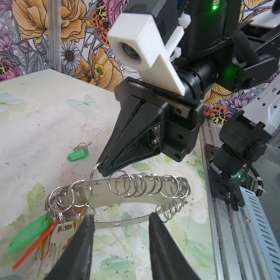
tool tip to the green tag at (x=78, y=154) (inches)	11
